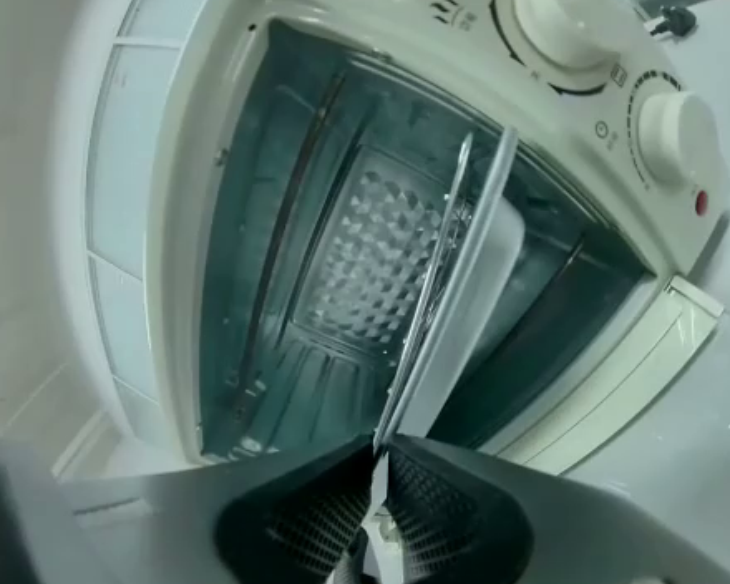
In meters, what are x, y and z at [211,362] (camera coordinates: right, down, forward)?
(-0.111, 0.049, 0.161)

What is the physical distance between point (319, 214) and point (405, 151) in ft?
0.404

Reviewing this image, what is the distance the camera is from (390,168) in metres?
0.286

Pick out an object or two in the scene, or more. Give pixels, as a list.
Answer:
- wire rack (435, 259)

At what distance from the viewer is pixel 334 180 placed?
28.1 cm

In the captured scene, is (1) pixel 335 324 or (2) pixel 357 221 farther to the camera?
(1) pixel 335 324

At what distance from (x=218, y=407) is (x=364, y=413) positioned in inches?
7.34

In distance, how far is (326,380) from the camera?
340 millimetres

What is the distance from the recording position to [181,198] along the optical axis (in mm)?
85

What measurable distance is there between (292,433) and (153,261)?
0.233 meters

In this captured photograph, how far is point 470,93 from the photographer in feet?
0.222

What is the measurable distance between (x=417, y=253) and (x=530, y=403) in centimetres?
23.8

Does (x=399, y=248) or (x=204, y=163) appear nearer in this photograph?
(x=204, y=163)

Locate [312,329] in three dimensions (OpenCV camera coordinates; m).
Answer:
(-0.084, 0.059, 0.394)

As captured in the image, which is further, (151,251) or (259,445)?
(259,445)

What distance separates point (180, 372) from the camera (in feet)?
0.439

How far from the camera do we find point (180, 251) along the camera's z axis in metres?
0.097

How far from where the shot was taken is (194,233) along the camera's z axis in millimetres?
97
